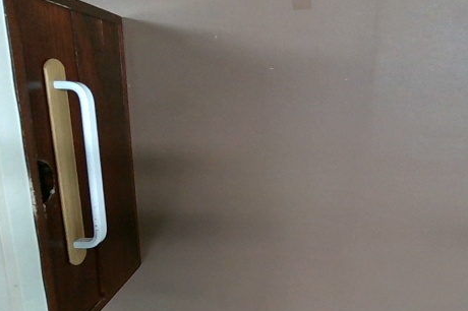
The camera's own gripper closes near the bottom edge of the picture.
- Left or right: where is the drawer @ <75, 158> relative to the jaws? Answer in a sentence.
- For alignment with the drawer @ <75, 158>, the direction of travel is left.
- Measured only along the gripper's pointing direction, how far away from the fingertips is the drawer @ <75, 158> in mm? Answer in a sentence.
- Moving straight along its axis, the tool tip reaches the level of the drawer @ <75, 158> after 246 millimetres.
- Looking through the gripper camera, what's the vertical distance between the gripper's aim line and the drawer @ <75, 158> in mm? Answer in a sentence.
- In the eye-in-hand camera, the up/down gap between the gripper's aim and the drawer @ <75, 158> is 38 millimetres up.
